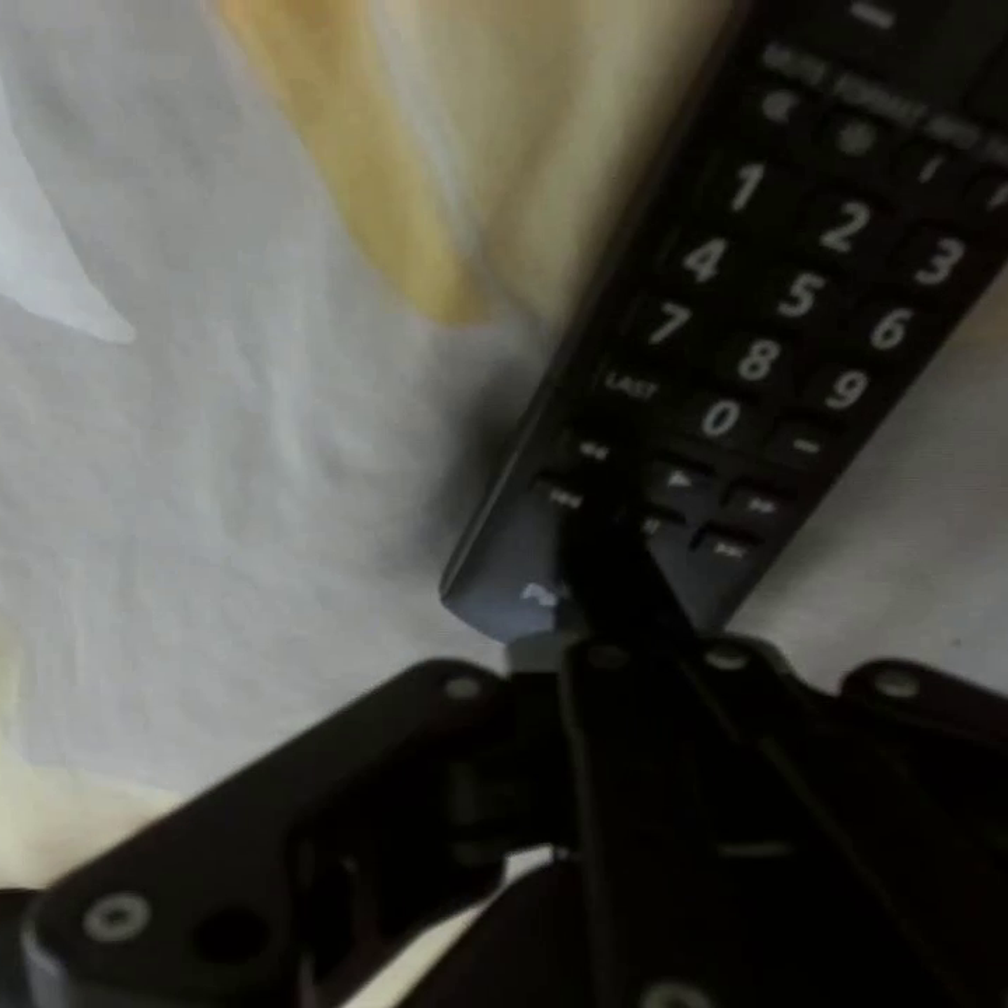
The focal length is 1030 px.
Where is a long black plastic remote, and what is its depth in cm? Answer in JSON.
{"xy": [899, 121], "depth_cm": 12.9}
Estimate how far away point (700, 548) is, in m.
0.17
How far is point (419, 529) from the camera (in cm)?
19.6
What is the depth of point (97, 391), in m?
0.21
